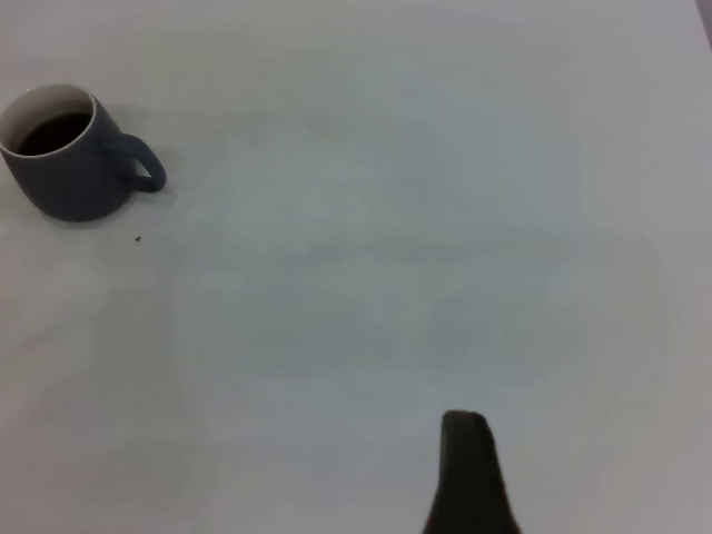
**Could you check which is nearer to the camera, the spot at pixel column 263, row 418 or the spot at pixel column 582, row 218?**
the spot at pixel column 263, row 418

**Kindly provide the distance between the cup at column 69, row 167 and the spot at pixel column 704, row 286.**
roughly 50.9 cm

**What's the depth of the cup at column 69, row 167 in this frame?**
roughly 53.6 cm

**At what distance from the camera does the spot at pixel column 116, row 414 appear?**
roughly 50.5 cm

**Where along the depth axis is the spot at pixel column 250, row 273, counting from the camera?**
roughly 56.1 cm

